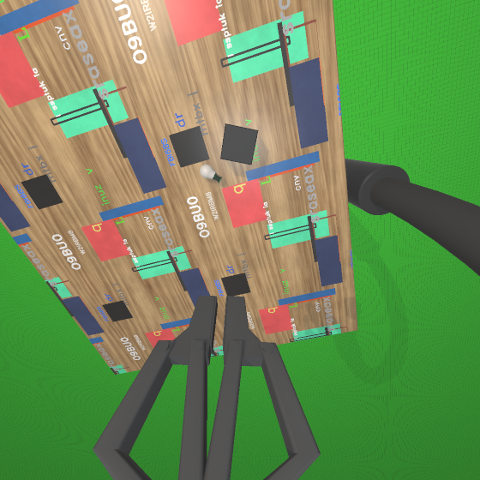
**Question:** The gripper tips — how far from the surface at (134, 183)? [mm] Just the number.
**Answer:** 373

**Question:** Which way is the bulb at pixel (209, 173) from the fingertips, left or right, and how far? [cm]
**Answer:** left 4.7

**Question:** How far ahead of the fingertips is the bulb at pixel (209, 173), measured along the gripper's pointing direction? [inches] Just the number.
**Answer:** 11.6

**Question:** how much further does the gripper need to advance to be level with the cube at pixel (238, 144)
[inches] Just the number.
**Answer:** 11.0

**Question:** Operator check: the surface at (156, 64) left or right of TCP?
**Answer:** left

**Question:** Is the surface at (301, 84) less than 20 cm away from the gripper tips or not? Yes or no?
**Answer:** No.

